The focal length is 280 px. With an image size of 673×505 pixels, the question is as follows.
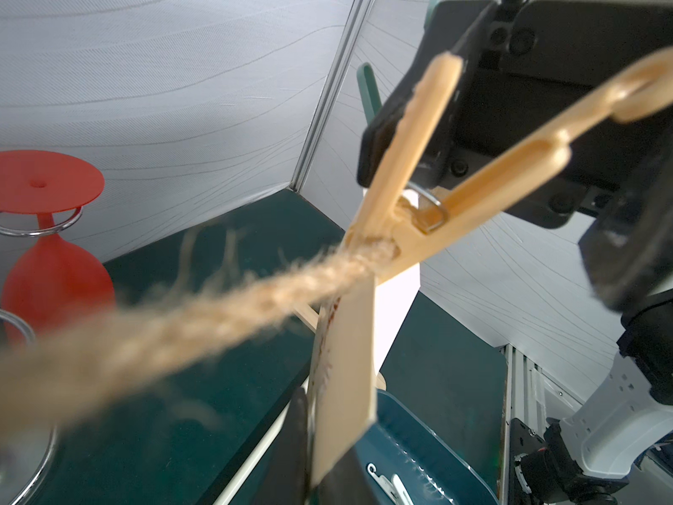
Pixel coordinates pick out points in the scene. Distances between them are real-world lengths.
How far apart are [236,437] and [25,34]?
1.539ft

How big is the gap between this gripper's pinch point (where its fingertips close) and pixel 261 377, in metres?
0.394

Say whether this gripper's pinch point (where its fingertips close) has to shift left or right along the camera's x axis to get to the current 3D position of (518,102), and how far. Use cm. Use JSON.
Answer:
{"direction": "right", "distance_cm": 7.9}

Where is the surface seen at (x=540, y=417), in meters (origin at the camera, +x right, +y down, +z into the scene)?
(0.431, 0.328, 0.649)

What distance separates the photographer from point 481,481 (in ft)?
1.386

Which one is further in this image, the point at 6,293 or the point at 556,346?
the point at 556,346

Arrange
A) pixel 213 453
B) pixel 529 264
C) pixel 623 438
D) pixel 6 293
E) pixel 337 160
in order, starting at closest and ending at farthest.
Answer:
pixel 6 293
pixel 213 453
pixel 623 438
pixel 529 264
pixel 337 160

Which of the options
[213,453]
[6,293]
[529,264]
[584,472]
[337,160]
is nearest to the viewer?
[6,293]

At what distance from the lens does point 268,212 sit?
0.735 m

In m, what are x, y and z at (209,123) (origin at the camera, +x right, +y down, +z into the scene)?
(-0.224, -0.213, 0.473)

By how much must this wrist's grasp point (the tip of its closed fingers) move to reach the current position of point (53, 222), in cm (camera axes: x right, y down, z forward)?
(-17.2, -6.6, 6.8)

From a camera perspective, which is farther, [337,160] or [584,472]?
[337,160]

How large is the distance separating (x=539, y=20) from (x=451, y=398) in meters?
0.611

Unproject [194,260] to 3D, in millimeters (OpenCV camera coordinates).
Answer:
(-282, 15, 539)

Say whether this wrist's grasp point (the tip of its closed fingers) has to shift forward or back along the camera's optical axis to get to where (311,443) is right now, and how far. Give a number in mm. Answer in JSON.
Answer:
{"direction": "back", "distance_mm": 25}

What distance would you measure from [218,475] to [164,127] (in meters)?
0.456

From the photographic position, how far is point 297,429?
7.5cm

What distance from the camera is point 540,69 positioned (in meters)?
0.104

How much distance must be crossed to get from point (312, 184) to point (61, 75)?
2.142 ft

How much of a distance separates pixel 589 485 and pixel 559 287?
349 mm

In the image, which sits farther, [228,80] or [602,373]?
[602,373]

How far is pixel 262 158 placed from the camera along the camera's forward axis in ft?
2.214

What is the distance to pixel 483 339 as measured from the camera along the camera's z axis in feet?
2.638

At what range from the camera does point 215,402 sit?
39.7 cm

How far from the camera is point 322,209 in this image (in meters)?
0.898

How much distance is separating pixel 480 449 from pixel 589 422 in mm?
175

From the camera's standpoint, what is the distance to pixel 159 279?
48.2 centimetres
